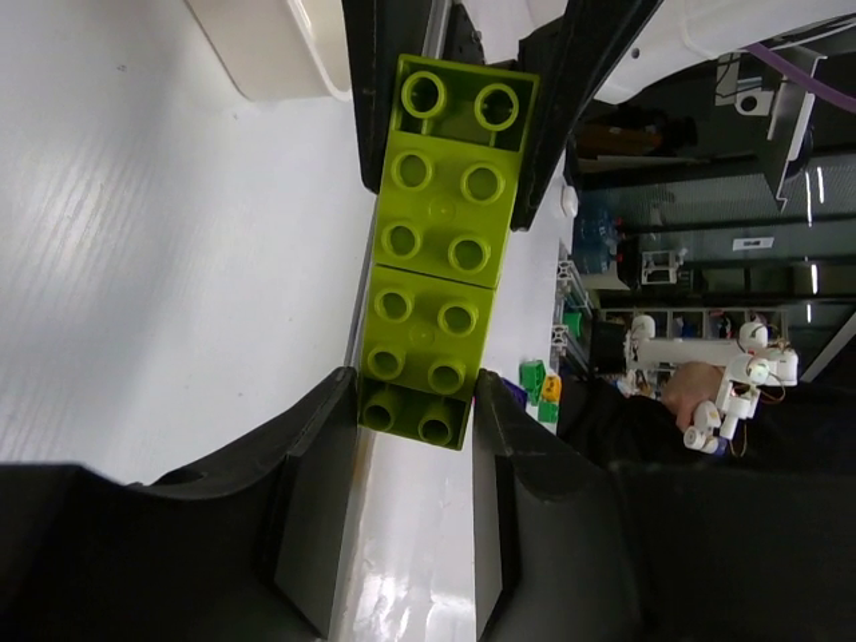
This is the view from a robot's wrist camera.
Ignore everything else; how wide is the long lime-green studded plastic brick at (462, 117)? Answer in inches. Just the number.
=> 1.2
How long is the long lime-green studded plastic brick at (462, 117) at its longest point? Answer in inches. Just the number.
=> 1.8
